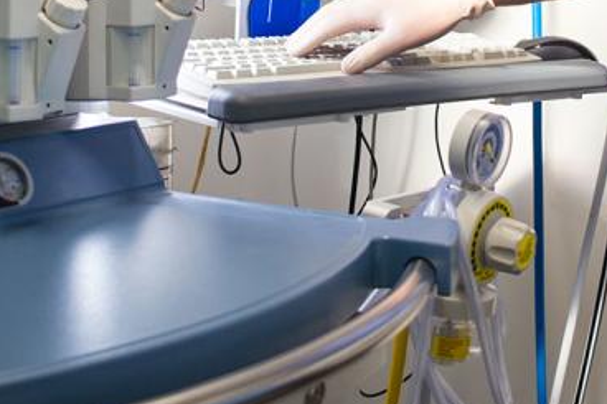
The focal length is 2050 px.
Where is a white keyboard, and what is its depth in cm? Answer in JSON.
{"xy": [325, 60], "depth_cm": 205.9}
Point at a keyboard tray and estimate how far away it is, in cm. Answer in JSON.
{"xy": [399, 89], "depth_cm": 200.7}
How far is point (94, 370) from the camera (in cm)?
148.2
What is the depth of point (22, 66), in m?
1.735
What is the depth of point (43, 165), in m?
1.793
